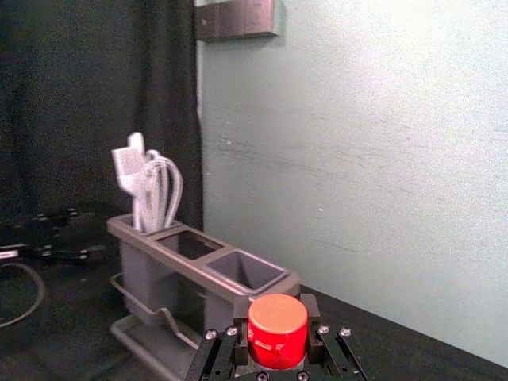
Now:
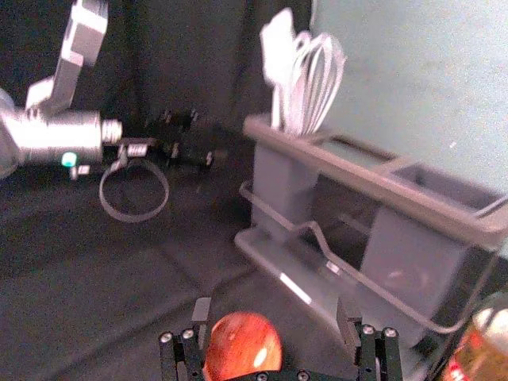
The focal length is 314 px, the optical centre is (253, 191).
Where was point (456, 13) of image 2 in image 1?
[302, 111]
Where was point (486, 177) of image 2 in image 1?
[347, 234]
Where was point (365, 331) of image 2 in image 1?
on the gripper
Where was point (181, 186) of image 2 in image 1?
[64, 280]
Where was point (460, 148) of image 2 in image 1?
[325, 212]
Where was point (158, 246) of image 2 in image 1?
[27, 351]
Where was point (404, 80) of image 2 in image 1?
[276, 159]
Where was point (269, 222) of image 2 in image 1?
[138, 309]
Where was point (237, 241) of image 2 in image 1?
[112, 331]
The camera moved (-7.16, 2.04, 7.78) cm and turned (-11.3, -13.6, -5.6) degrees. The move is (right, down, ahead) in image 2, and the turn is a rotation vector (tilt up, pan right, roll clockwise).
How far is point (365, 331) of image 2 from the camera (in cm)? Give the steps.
Match in image 1: it moves with the camera, so can't triangulate
Depth ≈ 13.5 cm
